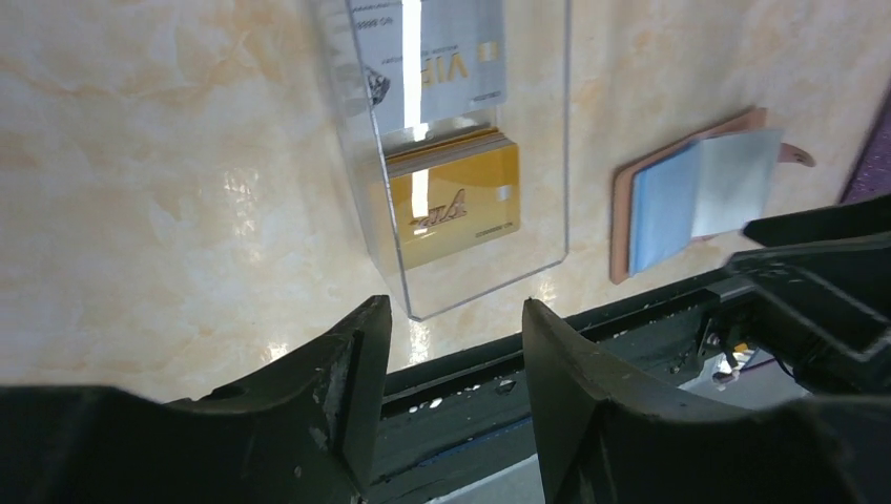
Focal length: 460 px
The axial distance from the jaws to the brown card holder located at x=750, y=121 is 0.24 m.
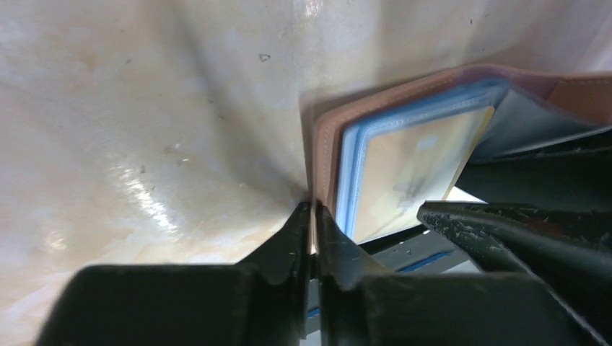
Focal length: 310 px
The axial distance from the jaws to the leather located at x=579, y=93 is 0.03 m.
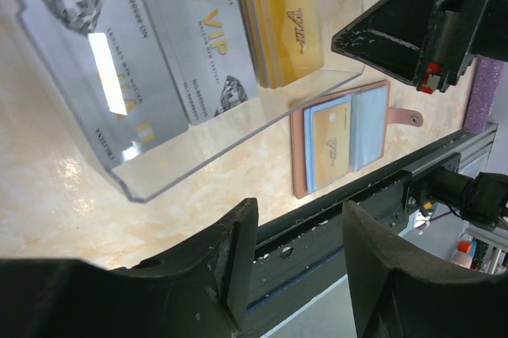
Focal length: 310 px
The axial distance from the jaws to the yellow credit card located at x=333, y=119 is 0.17 m.
